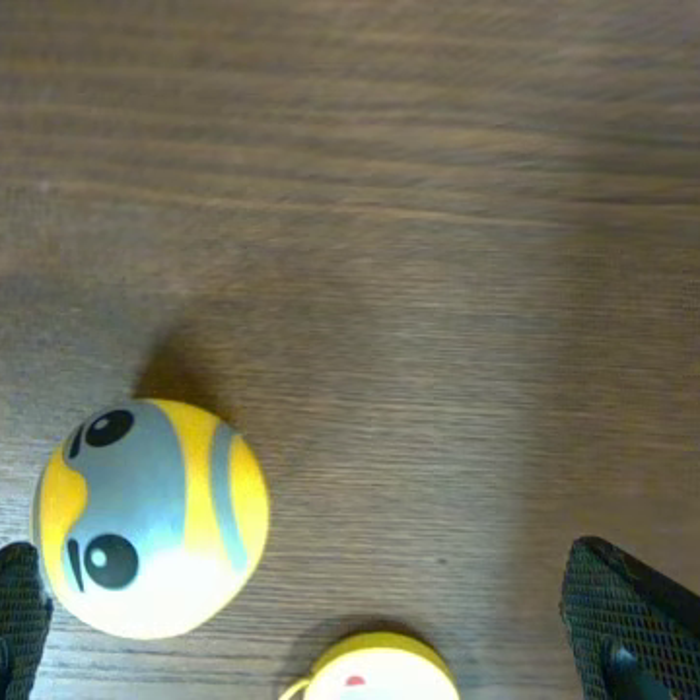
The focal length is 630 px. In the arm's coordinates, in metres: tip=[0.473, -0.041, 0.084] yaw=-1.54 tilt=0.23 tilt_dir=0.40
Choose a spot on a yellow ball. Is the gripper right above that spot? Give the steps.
Yellow ball: at (150, 504)
Going straight down, the gripper lands at: (333, 392)
Gap right in the picture ≈ -0.037 m
Gap up in the picture ≈ -0.011 m
Picture right, in the arm's axes = (cos(yaw), sin(yaw)) = (cos(-1.54), sin(-1.54)) = (0.031, -1.000)
Picture up, in the arm's axes = (-sin(yaw), cos(yaw)) = (1.000, 0.031)
Move = gap right × picture right + gap up × picture up = -0.037 × (0.031, -1.000) + (-0.011) × (1.000, 0.031) = (-0.012, 0.037) m
New position = tip + move = (0.473, -0.041) + (-0.012, 0.037) = (0.461, -0.004) m
Distance to move = √((-0.012)² + 0.037²) = 0.039 m
Lined up (within 0.02 m)? 0.039 ≥ 0.02, so no
